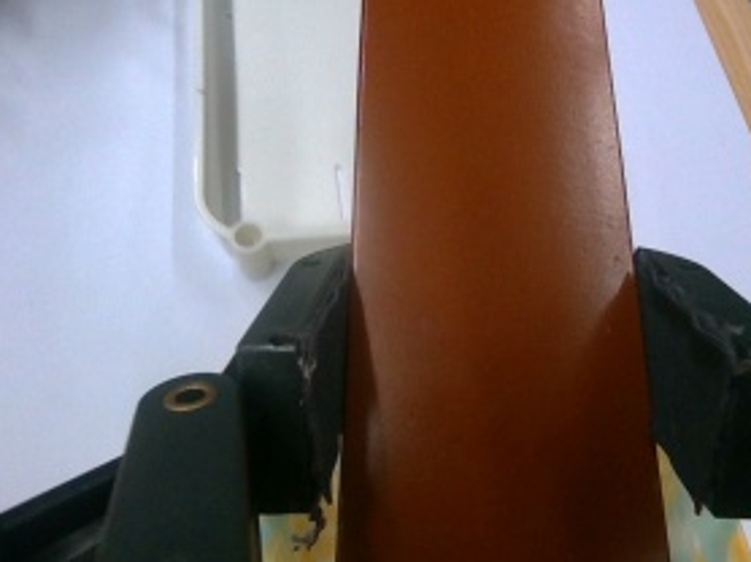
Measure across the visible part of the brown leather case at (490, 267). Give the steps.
Physical span ≈ 4.3 cm
Edges: (355, 267), (630, 267)
Span in the image = 630 - 355 = 275 px
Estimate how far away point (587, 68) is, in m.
0.100
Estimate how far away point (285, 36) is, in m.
0.368
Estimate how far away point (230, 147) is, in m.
0.326
